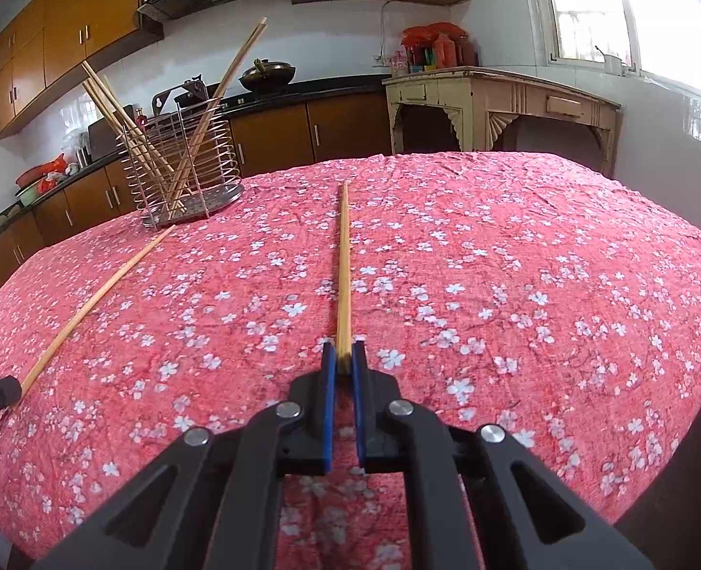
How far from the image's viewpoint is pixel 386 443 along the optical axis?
0.07 metres

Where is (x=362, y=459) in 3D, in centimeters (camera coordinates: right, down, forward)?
(0.3, 4.5, 6.8)

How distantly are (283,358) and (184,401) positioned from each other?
0.179 feet

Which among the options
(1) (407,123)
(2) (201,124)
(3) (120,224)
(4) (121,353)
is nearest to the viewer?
(4) (121,353)

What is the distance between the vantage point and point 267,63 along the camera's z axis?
3.966 feet

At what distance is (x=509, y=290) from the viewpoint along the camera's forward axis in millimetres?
160

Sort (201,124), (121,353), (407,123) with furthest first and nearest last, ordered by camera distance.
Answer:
(407,123) → (201,124) → (121,353)

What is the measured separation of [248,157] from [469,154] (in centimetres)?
117.8

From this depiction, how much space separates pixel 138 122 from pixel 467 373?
2206mm

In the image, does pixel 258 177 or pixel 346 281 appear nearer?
pixel 346 281

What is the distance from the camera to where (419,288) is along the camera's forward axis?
0.17 metres

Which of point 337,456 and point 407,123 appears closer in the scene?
point 337,456

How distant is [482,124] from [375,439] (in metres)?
0.83

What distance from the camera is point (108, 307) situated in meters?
0.18

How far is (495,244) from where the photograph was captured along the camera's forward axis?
20.2 centimetres

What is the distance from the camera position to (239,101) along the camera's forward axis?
1280 mm

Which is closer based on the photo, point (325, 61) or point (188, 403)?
point (188, 403)

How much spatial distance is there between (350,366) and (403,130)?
145.0 cm

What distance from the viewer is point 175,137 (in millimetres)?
267

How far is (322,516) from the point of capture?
7.8cm

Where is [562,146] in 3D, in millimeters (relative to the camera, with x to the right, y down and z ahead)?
(1090, -696, 1106)

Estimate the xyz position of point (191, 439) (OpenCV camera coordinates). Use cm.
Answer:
(-4.1, 4.0, 6.1)

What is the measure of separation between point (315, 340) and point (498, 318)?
9.7 centimetres
